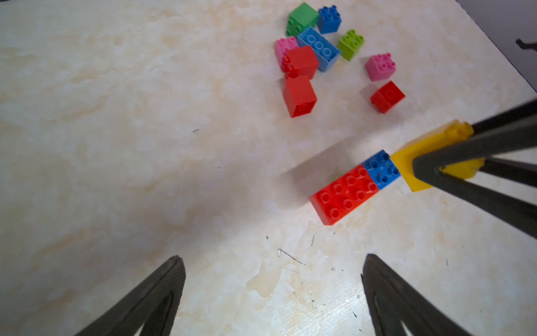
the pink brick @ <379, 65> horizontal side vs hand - right
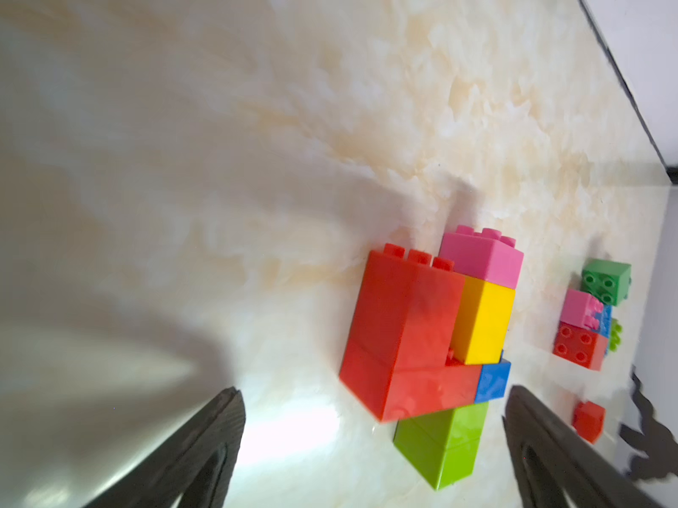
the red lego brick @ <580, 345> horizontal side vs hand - right
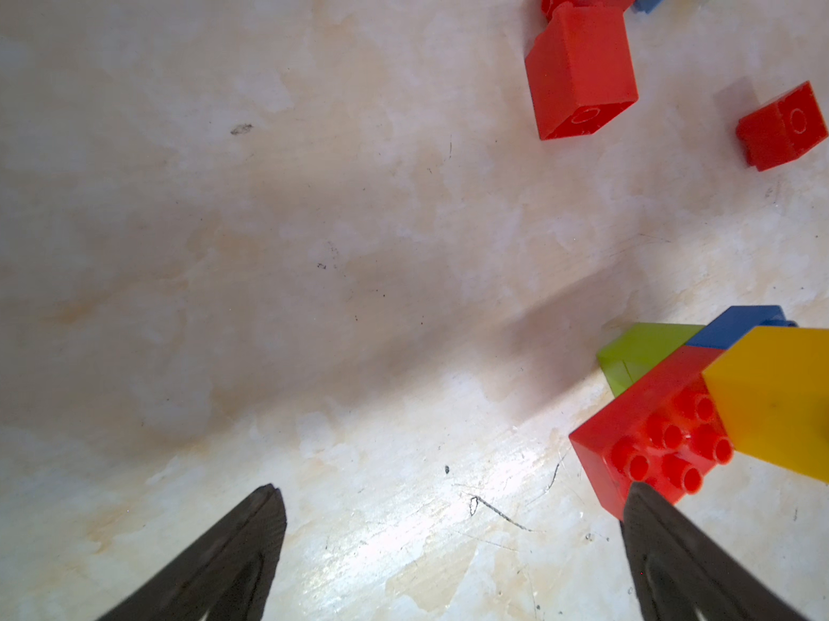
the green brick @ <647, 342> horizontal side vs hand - right
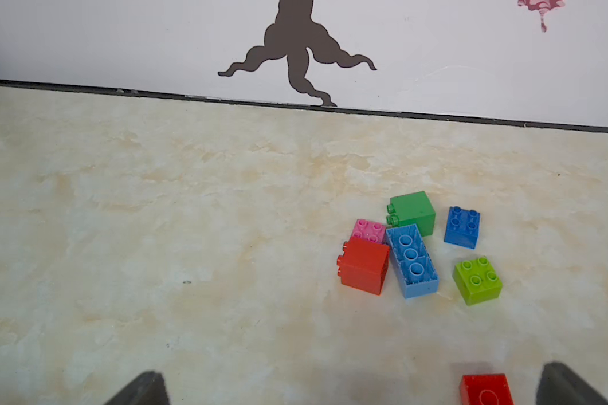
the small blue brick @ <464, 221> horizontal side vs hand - right
